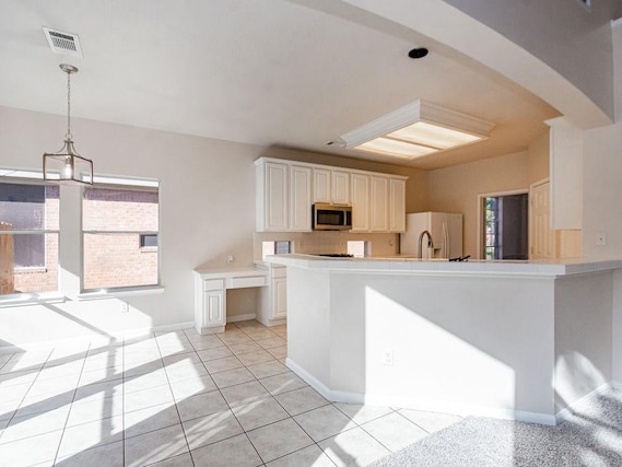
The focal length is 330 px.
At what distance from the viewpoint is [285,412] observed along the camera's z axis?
245 cm

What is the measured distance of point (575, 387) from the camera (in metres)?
2.32

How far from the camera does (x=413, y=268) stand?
2320mm

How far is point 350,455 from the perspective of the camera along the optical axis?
1.95 meters

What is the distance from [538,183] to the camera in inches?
183

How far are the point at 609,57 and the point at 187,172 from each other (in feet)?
15.3

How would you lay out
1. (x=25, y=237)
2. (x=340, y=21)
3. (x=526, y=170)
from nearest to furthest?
1. (x=340, y=21)
2. (x=25, y=237)
3. (x=526, y=170)

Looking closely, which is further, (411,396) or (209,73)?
(209,73)

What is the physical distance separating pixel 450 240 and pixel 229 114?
461 centimetres

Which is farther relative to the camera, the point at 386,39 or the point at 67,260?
the point at 67,260

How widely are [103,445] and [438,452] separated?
2.07 meters

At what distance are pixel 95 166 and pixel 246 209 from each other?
196cm

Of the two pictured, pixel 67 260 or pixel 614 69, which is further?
pixel 67 260

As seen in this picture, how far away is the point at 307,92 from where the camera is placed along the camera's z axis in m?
3.32

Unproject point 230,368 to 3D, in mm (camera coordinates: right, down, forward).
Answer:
(-798, 1332, 3321)

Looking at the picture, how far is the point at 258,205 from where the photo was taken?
509cm

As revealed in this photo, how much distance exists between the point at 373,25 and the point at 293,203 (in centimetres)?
309

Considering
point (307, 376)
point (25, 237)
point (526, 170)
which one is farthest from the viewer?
point (526, 170)

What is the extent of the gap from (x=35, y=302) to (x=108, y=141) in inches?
80.6

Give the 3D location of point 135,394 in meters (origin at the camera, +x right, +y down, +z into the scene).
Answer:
(-1.46, 1.33, 2.81)

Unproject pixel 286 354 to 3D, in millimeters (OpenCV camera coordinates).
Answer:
(-255, 1302, 3579)

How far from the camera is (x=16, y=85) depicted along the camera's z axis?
3.26 m

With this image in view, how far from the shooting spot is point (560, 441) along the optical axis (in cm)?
199
